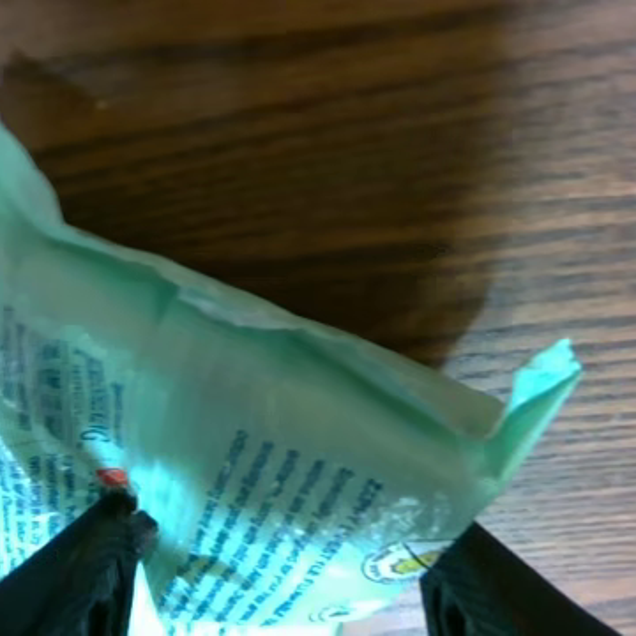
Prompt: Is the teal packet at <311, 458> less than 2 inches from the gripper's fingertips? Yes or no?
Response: Yes.

